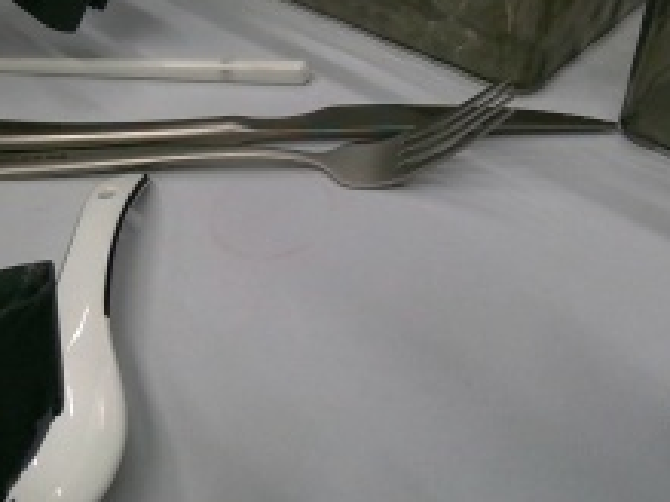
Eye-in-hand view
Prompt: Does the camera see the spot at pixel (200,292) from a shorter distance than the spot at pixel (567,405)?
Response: no

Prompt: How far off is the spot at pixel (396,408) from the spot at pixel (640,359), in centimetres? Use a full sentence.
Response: The actual distance between the spot at pixel (640,359) and the spot at pixel (396,408) is close to 5.9 centimetres.

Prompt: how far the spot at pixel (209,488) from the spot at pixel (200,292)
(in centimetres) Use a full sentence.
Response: distance from the spot at pixel (209,488) to the spot at pixel (200,292) is roughly 5.8 centimetres

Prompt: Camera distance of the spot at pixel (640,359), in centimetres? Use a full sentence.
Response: The spot at pixel (640,359) lies at roughly 16.1 centimetres from the camera.

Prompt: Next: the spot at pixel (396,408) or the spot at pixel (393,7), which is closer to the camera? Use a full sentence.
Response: When the spot at pixel (396,408) and the spot at pixel (393,7) are compared by distance to the camera, the closer is the spot at pixel (396,408).

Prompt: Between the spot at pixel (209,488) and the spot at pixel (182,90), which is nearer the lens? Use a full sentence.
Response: Weighing the spot at pixel (182,90) against the spot at pixel (209,488) for camera distance, the nearer is the spot at pixel (209,488).

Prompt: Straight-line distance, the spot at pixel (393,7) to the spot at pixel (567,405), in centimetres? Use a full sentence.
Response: Between the spot at pixel (393,7) and the spot at pixel (567,405), the distance is 16.2 centimetres.

